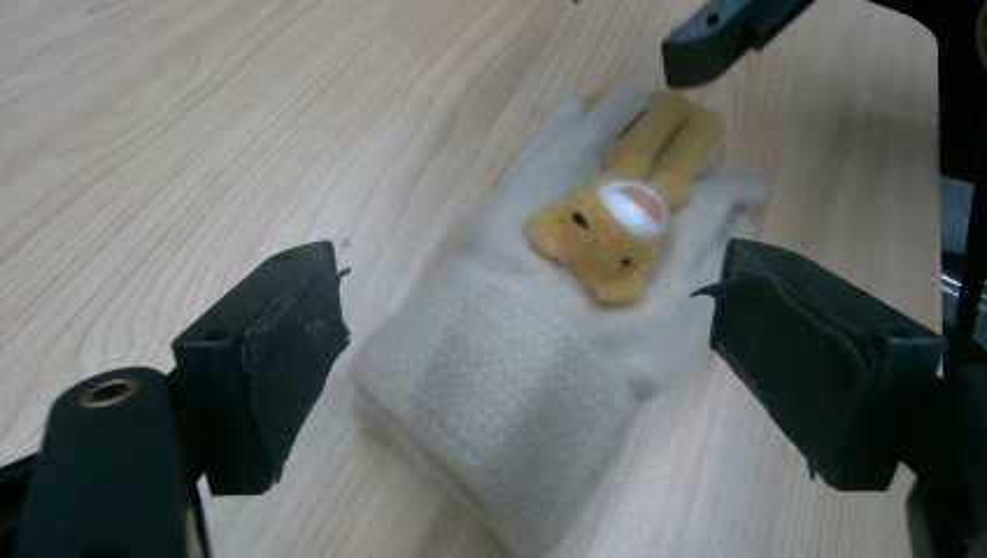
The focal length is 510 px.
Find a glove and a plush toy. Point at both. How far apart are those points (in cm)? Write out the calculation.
Glove: at (508, 370), depth ≈ 13.5 cm
Plush toy: at (597, 231), depth ≈ 14.7 cm
Gap across the image ≈ 4.6 cm
Depth gap = 14.7 − 13.5 = 1.2 cm
Straight-line distance = √(gap across the image² + depth gap²) = √(4.6² + 1.2²) = 4.8 cm
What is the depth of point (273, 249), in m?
0.192
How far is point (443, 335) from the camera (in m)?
0.139
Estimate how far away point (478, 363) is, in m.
0.135
